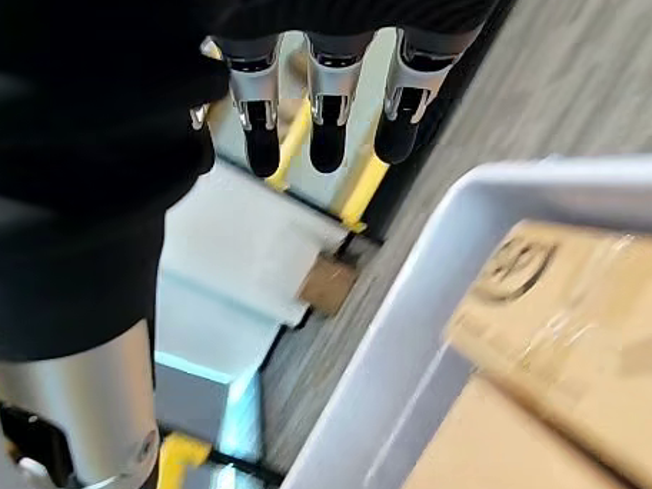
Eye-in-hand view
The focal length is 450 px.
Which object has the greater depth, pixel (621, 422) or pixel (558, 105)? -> Of pixel (621, 422) and pixel (558, 105), the camera is farther from pixel (558, 105).
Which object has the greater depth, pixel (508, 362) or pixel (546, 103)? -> Of pixel (508, 362) and pixel (546, 103), the camera is farther from pixel (546, 103).
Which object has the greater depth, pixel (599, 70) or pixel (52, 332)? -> Of pixel (599, 70) and pixel (52, 332), the camera is farther from pixel (599, 70).
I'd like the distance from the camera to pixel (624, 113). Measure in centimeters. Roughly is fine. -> Measured from the camera, pixel (624, 113) is 89 cm away.
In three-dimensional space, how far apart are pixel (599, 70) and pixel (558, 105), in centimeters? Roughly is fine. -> The vector from pixel (599, 70) to pixel (558, 105) has a length of 10 cm.
